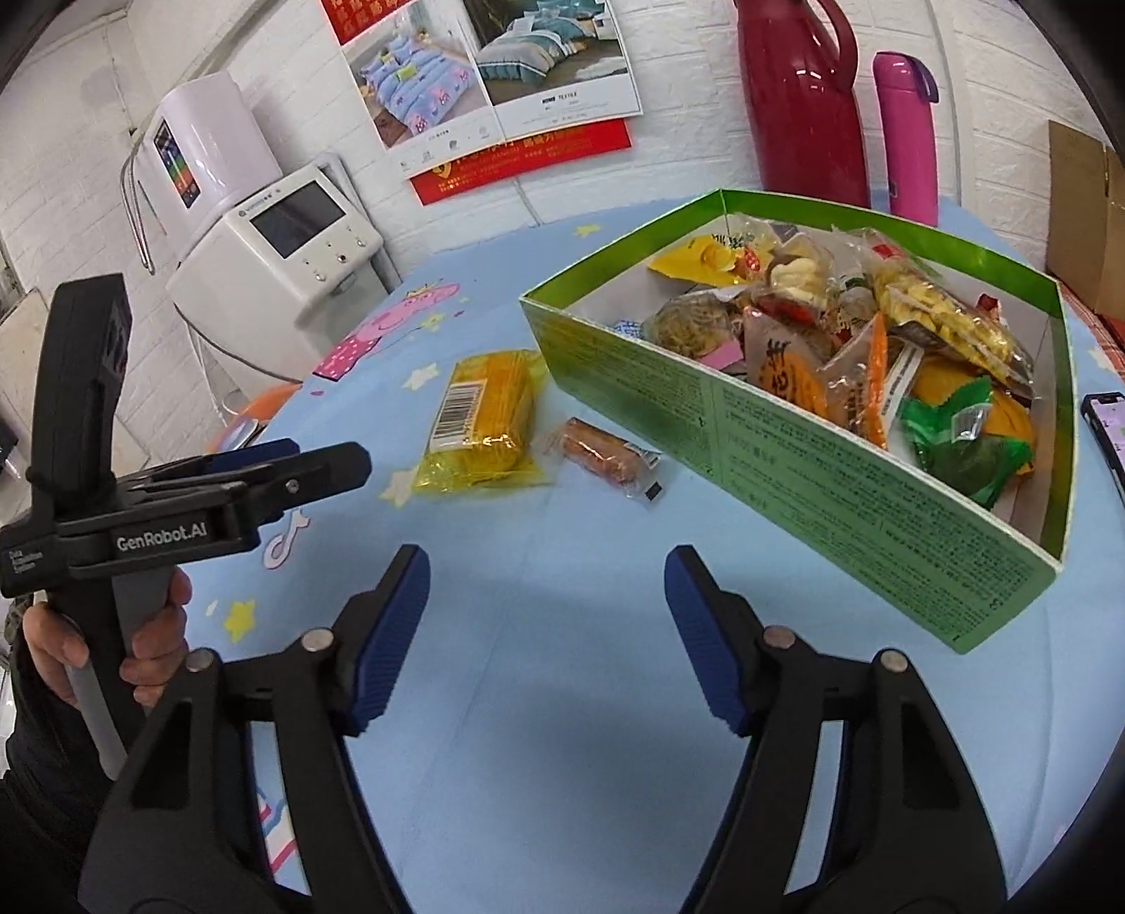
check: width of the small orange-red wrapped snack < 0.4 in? nope
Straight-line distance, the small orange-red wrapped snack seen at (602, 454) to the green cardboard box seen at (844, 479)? around 4.6 in
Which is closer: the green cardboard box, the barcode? the green cardboard box
